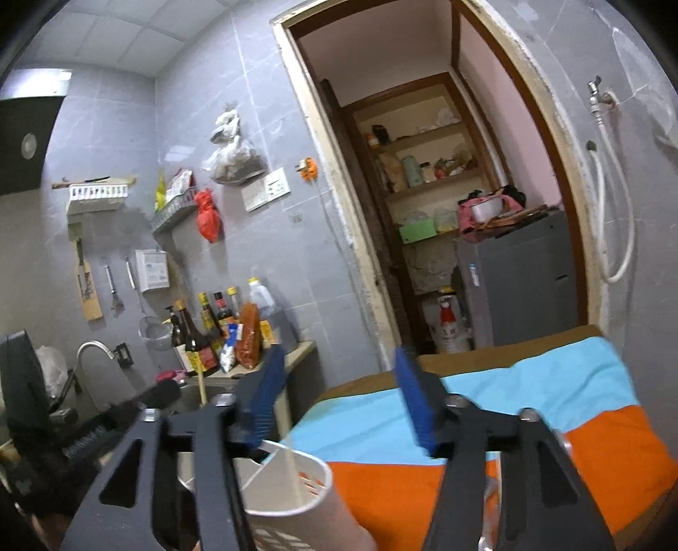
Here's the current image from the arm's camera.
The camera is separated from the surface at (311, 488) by 17 cm.
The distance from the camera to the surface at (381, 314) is 74 cm.
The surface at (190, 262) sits 96 cm from the camera.
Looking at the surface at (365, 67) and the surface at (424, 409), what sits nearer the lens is the surface at (424, 409).
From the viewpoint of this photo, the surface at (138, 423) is 6 cm away.
